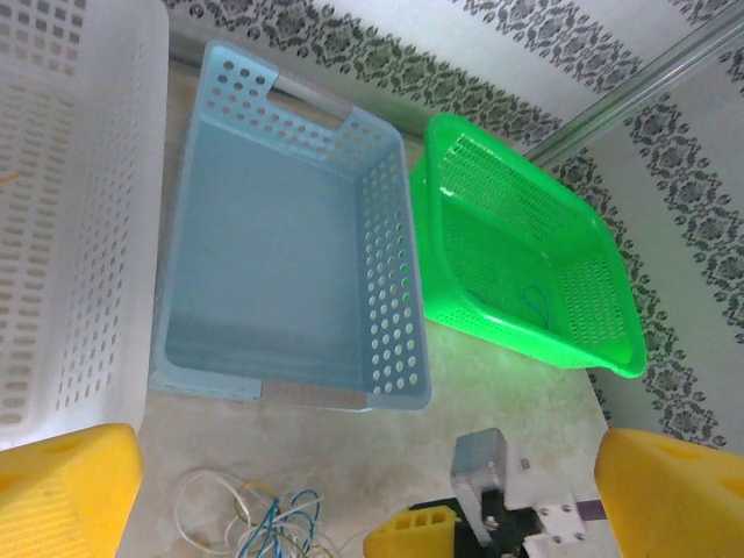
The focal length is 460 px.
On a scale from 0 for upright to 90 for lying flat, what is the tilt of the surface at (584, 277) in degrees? 10°
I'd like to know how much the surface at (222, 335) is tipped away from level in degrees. 1°
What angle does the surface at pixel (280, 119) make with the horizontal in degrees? 84°
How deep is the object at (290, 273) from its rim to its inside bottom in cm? 8.2 cm
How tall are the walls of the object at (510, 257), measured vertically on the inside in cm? 9.6 cm
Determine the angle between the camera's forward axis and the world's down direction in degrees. 45°
